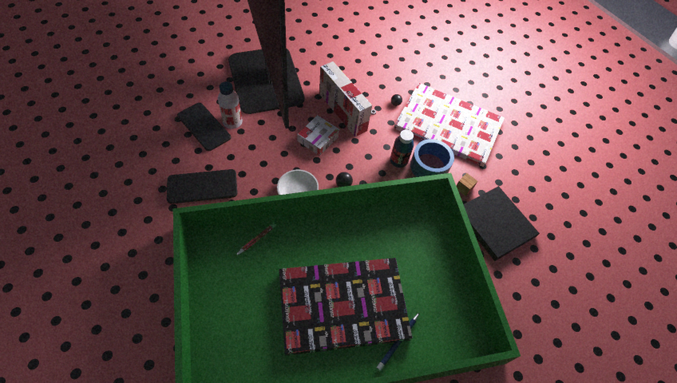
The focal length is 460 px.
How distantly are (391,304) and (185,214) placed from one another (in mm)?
454

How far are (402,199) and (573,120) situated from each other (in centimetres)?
55.4

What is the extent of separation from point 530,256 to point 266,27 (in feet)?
2.48

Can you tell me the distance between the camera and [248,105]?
1173 millimetres

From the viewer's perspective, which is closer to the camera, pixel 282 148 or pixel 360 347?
pixel 360 347

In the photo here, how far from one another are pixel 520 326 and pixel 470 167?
0.39m

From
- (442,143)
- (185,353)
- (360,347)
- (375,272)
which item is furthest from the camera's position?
(442,143)

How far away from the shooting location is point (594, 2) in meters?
1.51

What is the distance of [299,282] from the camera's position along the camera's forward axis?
0.93m

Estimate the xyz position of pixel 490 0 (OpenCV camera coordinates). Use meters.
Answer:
(0.491, -0.617, 1.487)

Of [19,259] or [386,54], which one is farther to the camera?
[386,54]

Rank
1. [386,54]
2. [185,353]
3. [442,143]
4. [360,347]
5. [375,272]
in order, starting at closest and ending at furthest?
1. [185,353]
2. [360,347]
3. [375,272]
4. [442,143]
5. [386,54]

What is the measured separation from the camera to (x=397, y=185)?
1.01 metres

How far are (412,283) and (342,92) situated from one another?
0.47m

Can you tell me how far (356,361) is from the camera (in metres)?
0.87

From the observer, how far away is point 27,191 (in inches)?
39.92

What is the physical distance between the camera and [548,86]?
1300mm

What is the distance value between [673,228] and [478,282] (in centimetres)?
53.2

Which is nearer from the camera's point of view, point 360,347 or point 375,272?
point 360,347

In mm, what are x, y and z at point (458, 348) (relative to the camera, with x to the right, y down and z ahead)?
(235, 306, 899)

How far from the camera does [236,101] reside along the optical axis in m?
1.08

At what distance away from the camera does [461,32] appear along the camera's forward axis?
4.577 feet

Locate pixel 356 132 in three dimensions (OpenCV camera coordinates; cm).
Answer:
(4.4, -14.7, 114.1)
